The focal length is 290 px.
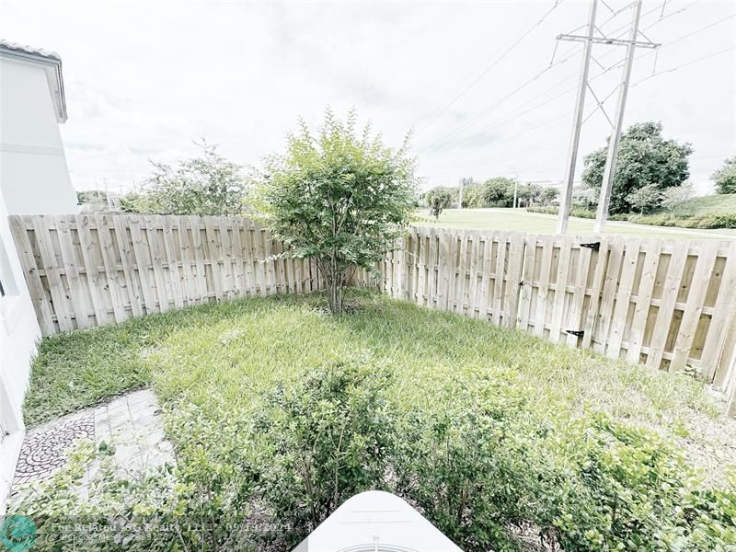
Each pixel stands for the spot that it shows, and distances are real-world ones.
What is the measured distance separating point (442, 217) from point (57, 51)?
1625 cm

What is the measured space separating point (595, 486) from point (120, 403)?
338 cm

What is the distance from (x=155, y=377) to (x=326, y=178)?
117 inches

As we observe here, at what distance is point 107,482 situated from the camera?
1.00 m

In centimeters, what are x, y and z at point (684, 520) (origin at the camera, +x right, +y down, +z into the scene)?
(96, 74, 89)

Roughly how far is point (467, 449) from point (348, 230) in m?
3.65

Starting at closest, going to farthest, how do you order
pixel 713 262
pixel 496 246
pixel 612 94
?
pixel 713 262, pixel 496 246, pixel 612 94

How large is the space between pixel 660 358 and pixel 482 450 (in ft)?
9.66

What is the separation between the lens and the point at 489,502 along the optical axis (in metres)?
1.22

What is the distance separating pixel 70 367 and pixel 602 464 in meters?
4.38

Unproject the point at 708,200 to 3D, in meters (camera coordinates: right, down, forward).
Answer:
(12.50, -2.78, 10.78)

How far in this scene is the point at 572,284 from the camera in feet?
11.5

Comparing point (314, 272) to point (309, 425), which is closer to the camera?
point (309, 425)

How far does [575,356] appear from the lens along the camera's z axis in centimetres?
322

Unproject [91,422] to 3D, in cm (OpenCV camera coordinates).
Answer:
(-221, 117, 235)

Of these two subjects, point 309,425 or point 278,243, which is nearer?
point 309,425

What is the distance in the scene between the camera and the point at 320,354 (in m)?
3.17

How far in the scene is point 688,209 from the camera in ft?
38.2

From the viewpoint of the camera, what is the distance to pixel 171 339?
357 centimetres

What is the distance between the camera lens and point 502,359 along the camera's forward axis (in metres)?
3.11

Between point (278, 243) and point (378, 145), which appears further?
point (278, 243)

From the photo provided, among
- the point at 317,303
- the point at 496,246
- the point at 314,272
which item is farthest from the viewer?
the point at 314,272

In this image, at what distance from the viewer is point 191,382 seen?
271cm
